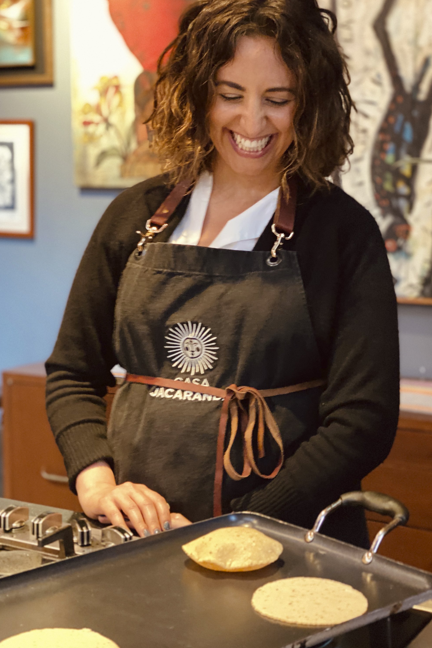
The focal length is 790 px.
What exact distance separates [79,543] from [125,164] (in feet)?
7.22

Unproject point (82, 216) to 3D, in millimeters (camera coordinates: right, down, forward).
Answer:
(-548, -442, 3220)

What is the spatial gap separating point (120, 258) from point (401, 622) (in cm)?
78

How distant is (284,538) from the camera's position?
3.58ft

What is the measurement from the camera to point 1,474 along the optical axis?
342cm

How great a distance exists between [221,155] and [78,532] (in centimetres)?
70

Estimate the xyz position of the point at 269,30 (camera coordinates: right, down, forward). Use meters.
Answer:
(0.09, -0.47, 1.26)

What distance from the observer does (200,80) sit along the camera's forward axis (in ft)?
4.33

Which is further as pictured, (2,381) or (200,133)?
(2,381)

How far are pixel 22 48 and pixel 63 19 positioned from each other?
0.70ft

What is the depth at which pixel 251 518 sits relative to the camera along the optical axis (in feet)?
3.73

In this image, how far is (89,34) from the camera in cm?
304

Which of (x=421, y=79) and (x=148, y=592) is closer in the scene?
(x=148, y=592)

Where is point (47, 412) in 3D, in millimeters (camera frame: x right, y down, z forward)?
(-302, 160, 1419)

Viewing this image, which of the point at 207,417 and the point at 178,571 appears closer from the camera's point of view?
the point at 178,571

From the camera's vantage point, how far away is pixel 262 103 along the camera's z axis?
1296mm

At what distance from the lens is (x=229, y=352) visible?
1.29m

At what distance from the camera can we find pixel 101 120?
3083 mm

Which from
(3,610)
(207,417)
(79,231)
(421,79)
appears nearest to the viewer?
(3,610)

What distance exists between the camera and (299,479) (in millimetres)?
1225

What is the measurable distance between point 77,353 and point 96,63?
6.49ft

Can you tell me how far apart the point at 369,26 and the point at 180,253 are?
1678 millimetres

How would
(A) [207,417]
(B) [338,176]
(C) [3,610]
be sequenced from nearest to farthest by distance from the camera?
(C) [3,610], (A) [207,417], (B) [338,176]
